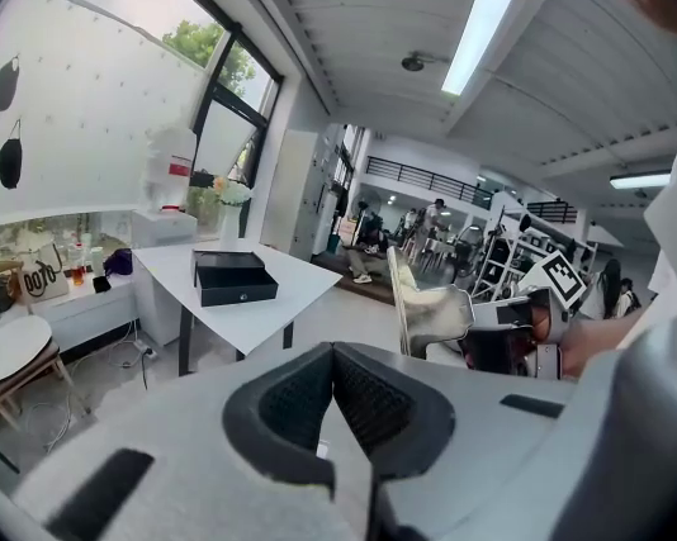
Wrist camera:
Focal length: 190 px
**Question:** Work out how far the table at pixel (274, 314) is from the camera's viewpoint.
**Answer:** around 0.53 m

**Question:** The black container at pixel (232, 278) — depth?
**Answer:** around 0.60 m

**Question:** For this image, determine the depth of the point at (373, 122).
**Answer:** around 2.66 m

